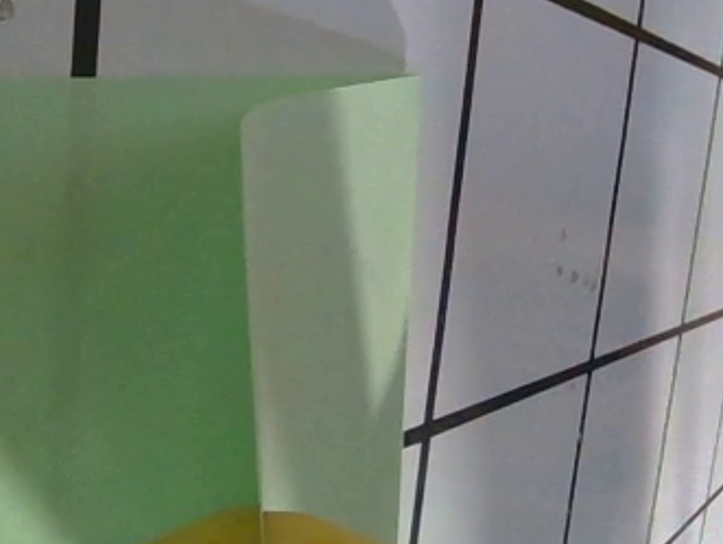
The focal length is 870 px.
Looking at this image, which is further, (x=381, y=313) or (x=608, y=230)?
(x=608, y=230)

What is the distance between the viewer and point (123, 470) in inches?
4.67

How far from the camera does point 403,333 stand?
178 millimetres

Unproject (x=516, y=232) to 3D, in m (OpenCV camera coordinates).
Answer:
(0.037, -0.010, 0.215)

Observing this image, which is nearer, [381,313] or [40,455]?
[40,455]

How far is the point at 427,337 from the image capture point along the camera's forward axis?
18.7 centimetres

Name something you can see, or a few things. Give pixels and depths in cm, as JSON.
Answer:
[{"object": "paper", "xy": [103, 324], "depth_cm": 11.1}]

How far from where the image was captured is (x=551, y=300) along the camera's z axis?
0.241 meters

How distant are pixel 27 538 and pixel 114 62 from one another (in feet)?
0.203

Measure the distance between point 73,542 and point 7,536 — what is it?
0.011 metres

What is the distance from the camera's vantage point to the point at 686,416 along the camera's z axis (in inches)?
15.50

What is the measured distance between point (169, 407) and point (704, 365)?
1.092 feet

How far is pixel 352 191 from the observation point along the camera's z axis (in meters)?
0.155

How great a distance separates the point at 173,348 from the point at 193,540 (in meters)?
0.045

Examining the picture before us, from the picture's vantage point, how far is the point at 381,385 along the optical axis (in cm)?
17.5

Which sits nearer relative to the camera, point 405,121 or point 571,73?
point 405,121

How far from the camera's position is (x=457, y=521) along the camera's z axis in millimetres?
216

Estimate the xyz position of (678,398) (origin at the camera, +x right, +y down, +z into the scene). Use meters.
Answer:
(0.127, 0.051, 0.374)
